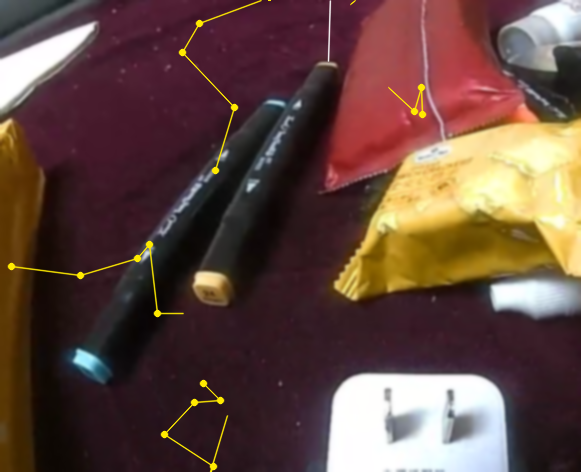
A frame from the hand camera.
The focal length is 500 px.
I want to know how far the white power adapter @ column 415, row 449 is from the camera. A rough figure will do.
9 centimetres.
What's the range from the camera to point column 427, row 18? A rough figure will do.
20 centimetres.
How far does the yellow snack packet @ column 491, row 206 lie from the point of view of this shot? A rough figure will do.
11 centimetres.
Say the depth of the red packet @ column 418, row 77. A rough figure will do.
18 centimetres.
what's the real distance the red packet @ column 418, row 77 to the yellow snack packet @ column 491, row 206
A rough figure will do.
8 centimetres.
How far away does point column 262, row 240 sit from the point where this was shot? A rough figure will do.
18 centimetres.
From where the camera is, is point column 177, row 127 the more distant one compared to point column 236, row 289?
Yes.
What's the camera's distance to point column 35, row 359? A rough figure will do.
17 centimetres.
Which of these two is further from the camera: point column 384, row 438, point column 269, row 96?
Point column 269, row 96.
